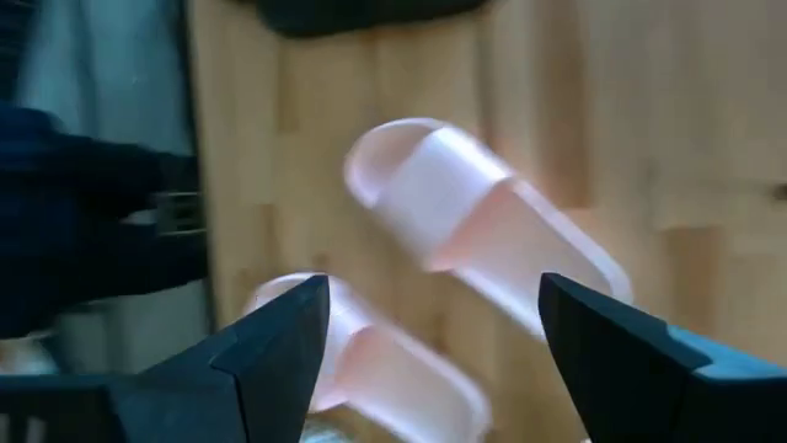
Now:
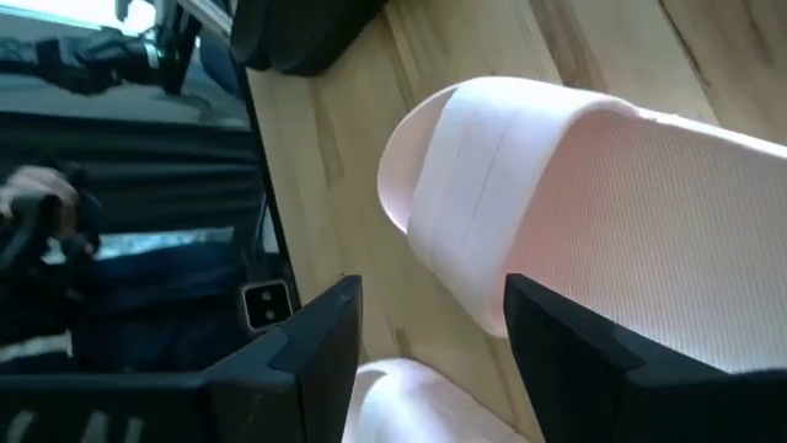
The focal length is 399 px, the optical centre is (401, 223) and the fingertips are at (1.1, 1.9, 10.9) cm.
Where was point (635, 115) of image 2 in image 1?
[518, 192]
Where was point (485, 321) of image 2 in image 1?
[425, 263]
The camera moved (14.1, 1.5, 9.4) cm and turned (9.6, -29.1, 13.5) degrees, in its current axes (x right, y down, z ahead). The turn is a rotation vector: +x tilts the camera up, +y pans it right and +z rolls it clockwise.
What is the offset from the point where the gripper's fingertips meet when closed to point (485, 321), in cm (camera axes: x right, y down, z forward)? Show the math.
Same point in image 1: (425, 263)
Lens distortion: small
With the camera's turn undone = (425, 263) rotated by (-9.6, 29.1, -13.5) degrees = (680, 312)
Disparity in x = 680 − 485 = 195 px
Pixels from centre = 680 − 401 = 279 px
Depth = (focal length × move right − pixels from centre × move ahead) / disparity = (399 × 14.1 − 279 × 9.4) / 195 = (5625.9 − 2622.6) / 195 = 3003.3 / 195 = 15.4 cm
Right of the camera = (x − centre x) × depth / focal length = (485 − 401) × 15.4 / 399 = 3.2 cm
Down from the camera = (y − centre y) × depth / focal length = (321 − 223) × 15.4 / 399 = 3.8 cm
Offset = (right, down, depth) − fingertips = (3.2, 3.8, 15.4) − (1.1, 1.9, 10.9) = (2.1, 1.9, 4.5) cm
If I closed now, would that point be between the fingertips? no
